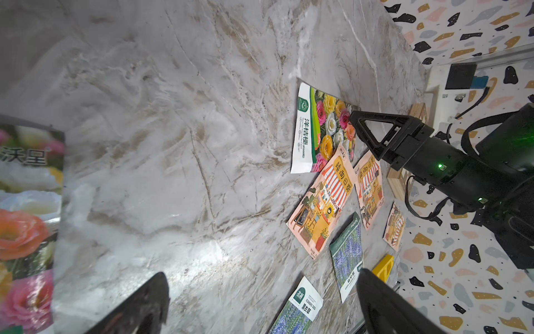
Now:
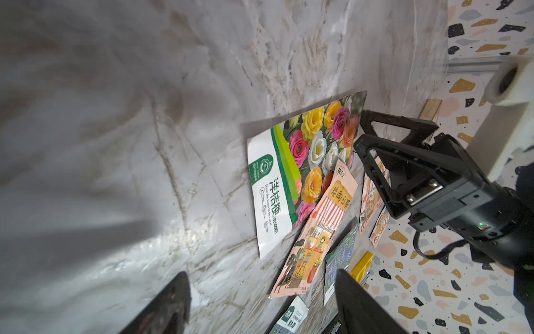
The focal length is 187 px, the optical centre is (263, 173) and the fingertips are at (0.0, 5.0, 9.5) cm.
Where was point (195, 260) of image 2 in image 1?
[217, 223]
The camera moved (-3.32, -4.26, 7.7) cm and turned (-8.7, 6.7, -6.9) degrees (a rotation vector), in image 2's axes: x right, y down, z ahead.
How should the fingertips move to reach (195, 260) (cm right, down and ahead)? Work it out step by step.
Match in image 1: (217, 223)
Lens distortion: small
Corrected for the turn = (217, 223) rotated by (8.7, -6.7, 6.9) degrees = (190, 188)
Disparity in y = 188 - 260 = -72 px
Pixels from centre = 188 - 173 = 15 px
Depth = (focal length * move down - pixels from centre * move ahead) / disparity = (187 * (-4.26) - 15 * 7.7) / (-72) = (-796.62 - 115.5) / (-72) = -912.12 / (-72) = 12.7 cm
Right of the camera ≈ -4.6 cm
Down from the camera ≈ 5.5 cm
From the fingertips = (right, down, depth) - fingertips = (-4.6, 5.5, 12.7) - (0.0, 5.0, 9.5) = (-4.6, 0.5, 3.2) cm
Between the fingers? no
